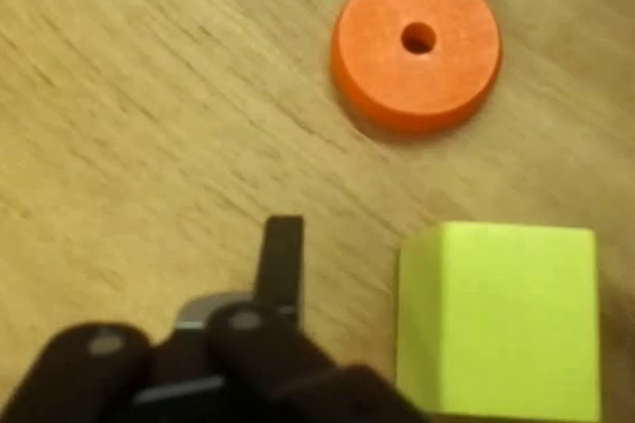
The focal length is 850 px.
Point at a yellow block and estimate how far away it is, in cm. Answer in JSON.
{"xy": [508, 323], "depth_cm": 15.0}
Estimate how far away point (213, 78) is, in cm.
19.1
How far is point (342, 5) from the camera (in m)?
0.196
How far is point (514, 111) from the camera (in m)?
0.190
